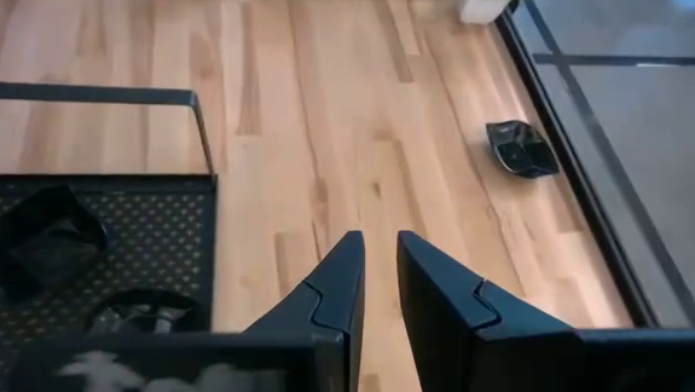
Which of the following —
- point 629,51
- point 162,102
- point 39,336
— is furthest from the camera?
point 629,51

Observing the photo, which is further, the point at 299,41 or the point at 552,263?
the point at 299,41

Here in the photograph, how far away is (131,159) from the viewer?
44.0cm

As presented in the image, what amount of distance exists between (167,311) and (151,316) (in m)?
0.01

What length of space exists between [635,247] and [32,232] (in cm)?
188.5

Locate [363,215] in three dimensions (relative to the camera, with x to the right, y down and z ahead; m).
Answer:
(0.018, 0.023, 0.460)

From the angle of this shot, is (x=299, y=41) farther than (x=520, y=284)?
Yes

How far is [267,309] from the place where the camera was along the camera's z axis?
1.301 feet

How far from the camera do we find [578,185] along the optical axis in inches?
20.73

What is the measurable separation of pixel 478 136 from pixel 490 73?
0.13 metres

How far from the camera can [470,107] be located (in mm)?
567

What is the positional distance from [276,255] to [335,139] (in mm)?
167

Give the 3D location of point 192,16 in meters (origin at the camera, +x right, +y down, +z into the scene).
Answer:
(-0.219, -0.254, 0.549)

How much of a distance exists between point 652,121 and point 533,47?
0.68 meters

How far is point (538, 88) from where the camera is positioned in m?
0.59

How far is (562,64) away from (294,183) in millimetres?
2043

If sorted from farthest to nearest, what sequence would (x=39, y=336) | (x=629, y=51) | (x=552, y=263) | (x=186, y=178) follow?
(x=629, y=51) > (x=552, y=263) > (x=186, y=178) > (x=39, y=336)

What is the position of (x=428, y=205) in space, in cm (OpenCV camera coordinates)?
(9.9, 1.1, 48.2)

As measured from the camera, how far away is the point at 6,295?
0.35 m

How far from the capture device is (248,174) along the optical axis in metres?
0.46

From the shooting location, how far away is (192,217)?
0.42m

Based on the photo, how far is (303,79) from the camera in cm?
53.3
